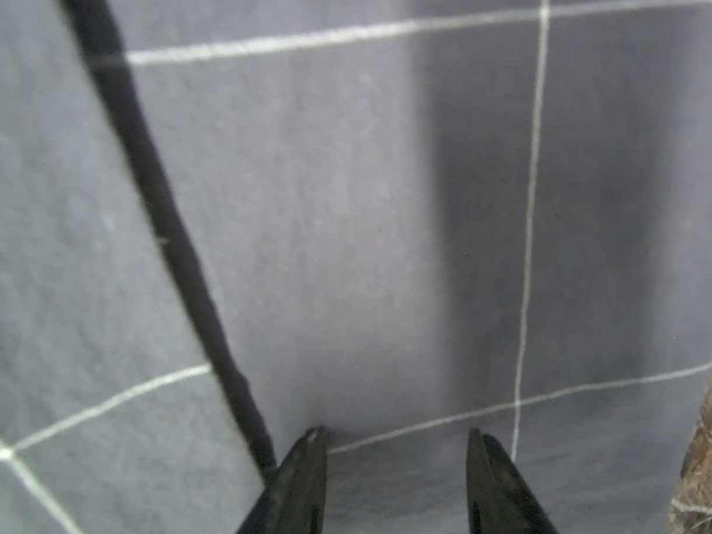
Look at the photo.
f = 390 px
Input: How far does the arm still need to advance before the fingertips are even with the fabric at pixel (352, 231) (inches)?
Output: 0.4 inches
Input: What lateral correction lines the TCP up with the fabric at pixel (352, 231) (inches)?
Output: left: 0.3 inches
Input: The fabric at pixel (352, 231) - up or down from the gripper's centerline in the wrist image?
Options: up | down
Output: up
